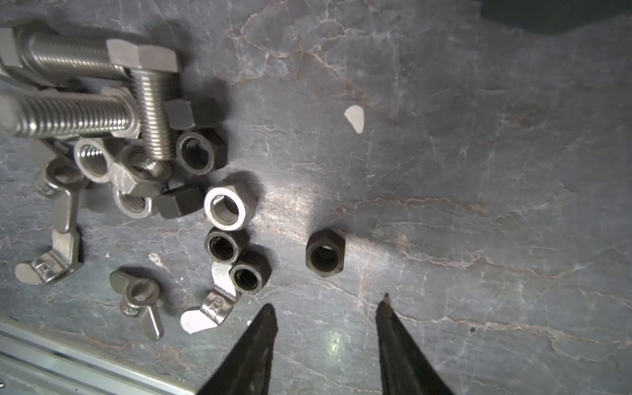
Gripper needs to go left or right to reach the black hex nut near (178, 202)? left
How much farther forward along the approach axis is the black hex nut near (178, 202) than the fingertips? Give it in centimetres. 3.7
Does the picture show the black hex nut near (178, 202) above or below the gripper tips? above
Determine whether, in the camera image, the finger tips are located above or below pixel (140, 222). below
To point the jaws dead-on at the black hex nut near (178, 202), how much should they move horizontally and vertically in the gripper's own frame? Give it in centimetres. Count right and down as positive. (-7.2, -3.2)
